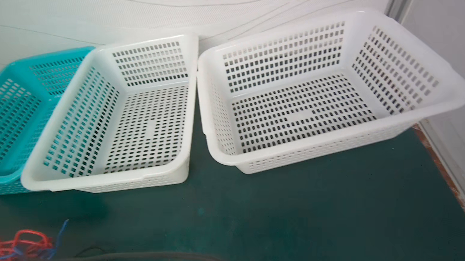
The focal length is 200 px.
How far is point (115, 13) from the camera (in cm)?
46.0
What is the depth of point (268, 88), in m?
0.46
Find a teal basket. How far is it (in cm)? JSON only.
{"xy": [17, 113], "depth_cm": 51.7}
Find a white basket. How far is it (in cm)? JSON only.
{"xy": [322, 86], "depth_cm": 43.4}
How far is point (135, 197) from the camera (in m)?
0.38
